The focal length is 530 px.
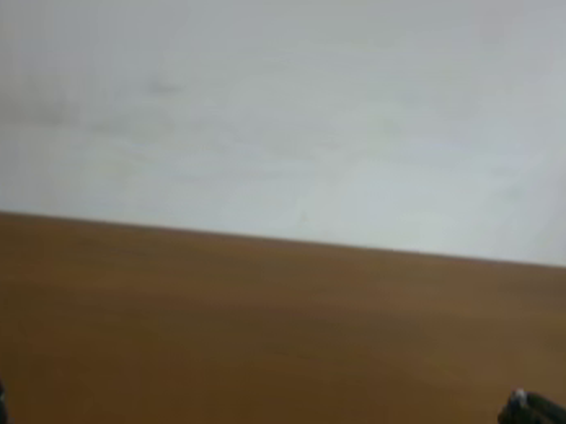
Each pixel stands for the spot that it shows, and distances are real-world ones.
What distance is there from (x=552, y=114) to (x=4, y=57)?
0.62 metres

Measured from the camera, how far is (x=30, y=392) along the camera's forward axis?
1.231ft

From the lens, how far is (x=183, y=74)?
0.58 metres

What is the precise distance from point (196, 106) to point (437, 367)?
0.37 m

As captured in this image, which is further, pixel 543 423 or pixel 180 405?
pixel 180 405

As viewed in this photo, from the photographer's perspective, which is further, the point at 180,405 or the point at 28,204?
the point at 28,204

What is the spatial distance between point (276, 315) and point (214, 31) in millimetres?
304

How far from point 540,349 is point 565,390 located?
0.06 metres

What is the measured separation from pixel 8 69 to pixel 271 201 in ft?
1.07

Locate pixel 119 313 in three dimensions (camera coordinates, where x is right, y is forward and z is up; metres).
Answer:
(-0.150, 0.480, -0.094)

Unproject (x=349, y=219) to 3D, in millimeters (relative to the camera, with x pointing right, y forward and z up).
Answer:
(84, 674, -10)

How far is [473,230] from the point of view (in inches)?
27.57

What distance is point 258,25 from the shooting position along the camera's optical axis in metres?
0.57

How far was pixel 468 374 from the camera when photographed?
486 millimetres

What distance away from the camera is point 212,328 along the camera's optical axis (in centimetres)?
48.3

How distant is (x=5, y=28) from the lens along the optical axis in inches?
21.21

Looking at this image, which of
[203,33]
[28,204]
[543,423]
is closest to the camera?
[543,423]

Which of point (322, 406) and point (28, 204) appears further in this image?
point (28, 204)

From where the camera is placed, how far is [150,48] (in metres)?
0.56

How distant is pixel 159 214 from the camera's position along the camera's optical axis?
0.64m

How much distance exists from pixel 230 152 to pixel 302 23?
0.533 feet

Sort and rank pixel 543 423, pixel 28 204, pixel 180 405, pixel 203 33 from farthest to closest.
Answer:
pixel 28 204
pixel 203 33
pixel 180 405
pixel 543 423

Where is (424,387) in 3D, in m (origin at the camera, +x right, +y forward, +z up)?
(0.123, 0.458, -0.152)
